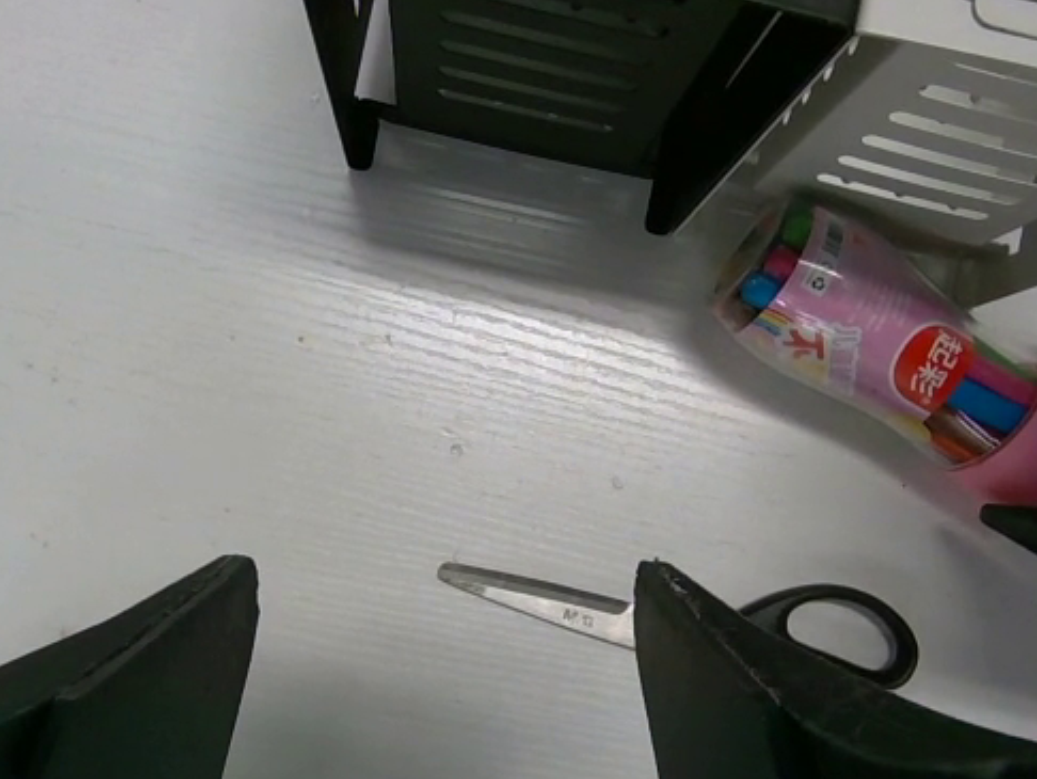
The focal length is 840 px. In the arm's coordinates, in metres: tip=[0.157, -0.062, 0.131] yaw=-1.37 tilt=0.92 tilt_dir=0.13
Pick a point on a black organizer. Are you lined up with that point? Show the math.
Black organizer: pixel (641, 67)
Spot straight below the gripper: (423, 542)
Gap right in the picture ≈ 0.049 m
Gap up in the picture ≈ 0.116 m
Picture right, in the arm's axes = (cos(yaw), sin(yaw)) = (cos(-1.37), sin(-1.37)) = (0.199, -0.980)
Picture up, in the arm's axes = (-sin(yaw), cos(yaw)) = (0.980, 0.199)
Move = gap right × picture right + gap up × picture up = 0.049 × (0.199, -0.980) + 0.116 × (0.980, 0.199) = (0.123, -0.025) m
Target = tip + move = (0.157, -0.062) + (0.123, -0.025) = (0.280, -0.087) m
Length of the move = √(0.123² + (-0.025)²) = 0.126 m
Lined up (within 0.02 m)? 0.126 ≥ 0.02, so no
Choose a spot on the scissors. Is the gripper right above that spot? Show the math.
Scissors: pixel (602, 619)
Spot straight below the gripper: (423, 542)
Gap right in the picture ≈ 0.059 m
Gap up in the picture ≈ -0.025 m
Picture right, in the arm's axes = (cos(yaw), sin(yaw)) = (cos(-1.37), sin(-1.37)) = (0.199, -0.980)
Picture up, in the arm's axes = (-sin(yaw), cos(yaw)) = (0.980, 0.199)
Move = gap right × picture right + gap up × picture up = 0.059 × (0.199, -0.980) + (-0.025) × (0.980, 0.199) = (-0.013, -0.063) m
Target = tip + move = (0.157, -0.062) + (-0.013, -0.063) = (0.144, -0.125) m
Length of the move = √((-0.013)² + (-0.063)²) = 0.064 m
Lined up (within 0.02 m)? 0.064 ≥ 0.02, so no
